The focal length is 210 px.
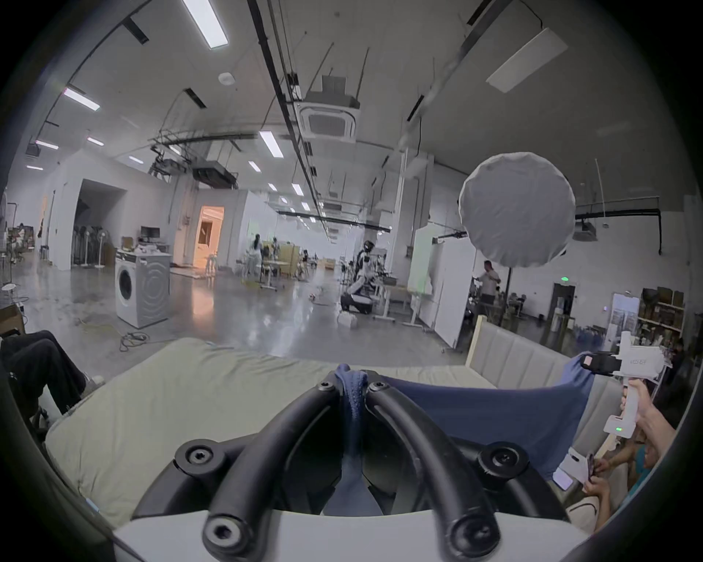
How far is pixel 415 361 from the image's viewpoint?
243.3cm

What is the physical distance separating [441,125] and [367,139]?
2.424 meters

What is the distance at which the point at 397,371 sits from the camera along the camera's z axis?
1.190 meters

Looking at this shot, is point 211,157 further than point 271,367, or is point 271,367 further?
point 211,157

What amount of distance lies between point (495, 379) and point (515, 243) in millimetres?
908

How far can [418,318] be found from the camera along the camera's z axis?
464.1 cm

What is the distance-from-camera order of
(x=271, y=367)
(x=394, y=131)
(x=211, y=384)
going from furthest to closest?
(x=394, y=131)
(x=271, y=367)
(x=211, y=384)

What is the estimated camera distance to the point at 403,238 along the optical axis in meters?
5.963

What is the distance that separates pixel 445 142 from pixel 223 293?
697.3 centimetres

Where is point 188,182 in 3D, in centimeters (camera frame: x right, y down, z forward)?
(-561.5, -340.4, 514.9)

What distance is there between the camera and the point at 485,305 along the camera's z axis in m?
4.000

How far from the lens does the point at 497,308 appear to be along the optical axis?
4.004 meters

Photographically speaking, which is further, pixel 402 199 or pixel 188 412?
pixel 402 199

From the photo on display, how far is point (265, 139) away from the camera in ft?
11.612

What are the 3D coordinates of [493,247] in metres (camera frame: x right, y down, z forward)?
(1.008, -0.249, 1.260)

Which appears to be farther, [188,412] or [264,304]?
[264,304]

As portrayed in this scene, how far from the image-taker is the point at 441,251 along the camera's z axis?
394.8 cm

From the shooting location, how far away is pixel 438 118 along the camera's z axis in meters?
3.856

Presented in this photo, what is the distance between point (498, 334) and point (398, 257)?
197.77 inches

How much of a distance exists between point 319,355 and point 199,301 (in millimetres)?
2606

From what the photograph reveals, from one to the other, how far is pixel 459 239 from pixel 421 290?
1.344 meters

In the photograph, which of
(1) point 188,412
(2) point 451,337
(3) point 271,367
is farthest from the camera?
(2) point 451,337

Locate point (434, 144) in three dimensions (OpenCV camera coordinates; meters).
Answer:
(2.427, -4.066, 4.995)
